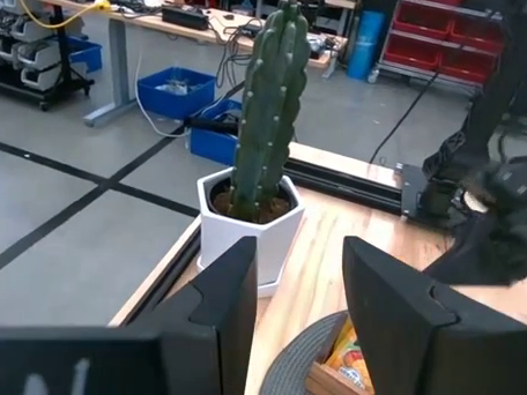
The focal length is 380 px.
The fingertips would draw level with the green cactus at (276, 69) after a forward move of 0.288 metres.
